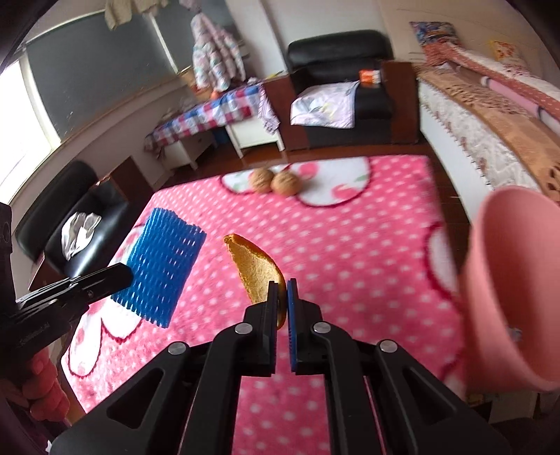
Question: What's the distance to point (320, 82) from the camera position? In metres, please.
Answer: 1.329

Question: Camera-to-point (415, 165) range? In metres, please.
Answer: 0.237

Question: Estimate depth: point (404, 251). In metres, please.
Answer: 0.175

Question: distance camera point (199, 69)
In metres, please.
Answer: 1.236

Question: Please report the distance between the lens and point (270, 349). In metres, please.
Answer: 0.070

